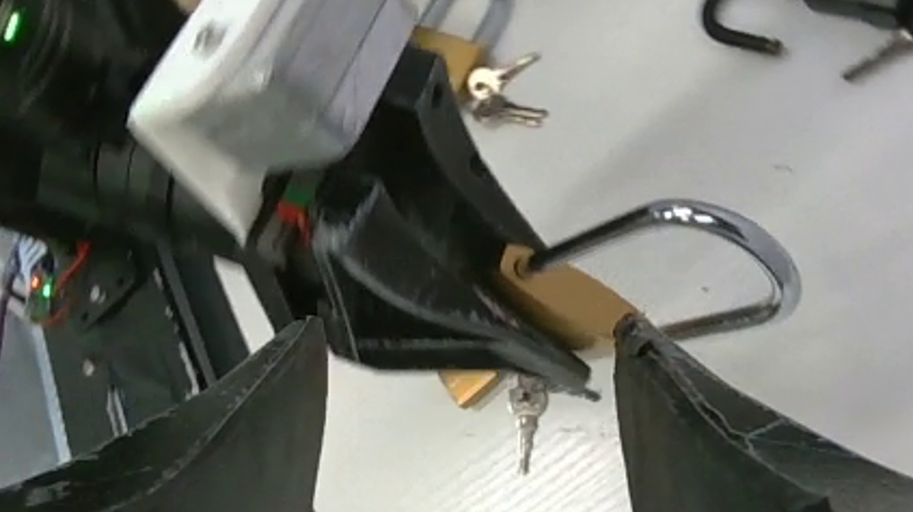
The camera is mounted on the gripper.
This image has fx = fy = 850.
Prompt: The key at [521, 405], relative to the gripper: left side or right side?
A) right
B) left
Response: A

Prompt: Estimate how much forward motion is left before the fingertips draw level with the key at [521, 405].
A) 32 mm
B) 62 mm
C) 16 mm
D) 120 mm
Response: D

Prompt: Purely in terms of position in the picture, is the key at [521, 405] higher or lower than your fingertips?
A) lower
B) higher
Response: A

